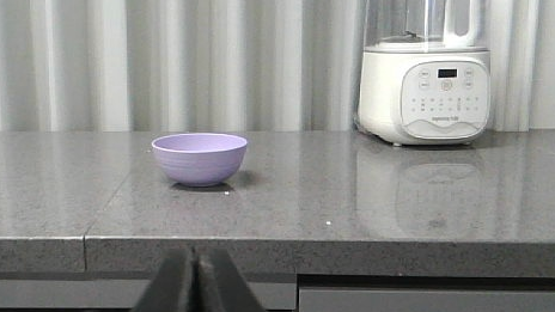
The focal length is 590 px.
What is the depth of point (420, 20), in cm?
105.6
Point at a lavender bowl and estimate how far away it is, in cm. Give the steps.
Pixel: (196, 159)
Endpoints: (156, 159), (242, 159)
Size in pixels = 242 - 156 = 86 px
Physical size ≈ 11.5 cm
Depth = focal length · physical size / size in pixels = 590 · 11.5 / 86 = 78.9 cm
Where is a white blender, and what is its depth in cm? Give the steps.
Pixel: (426, 79)
Endpoints: (364, 37), (486, 38)
Size in pixels = √((486 - 364)² + (38 - 37)²) = 122 px
Physical size ≈ 21.8 cm
Depth = focal length · physical size / size in pixels = 590 · 21.8 / 122 = 105.4 cm
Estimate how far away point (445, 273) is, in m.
0.606
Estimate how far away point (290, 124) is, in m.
1.234
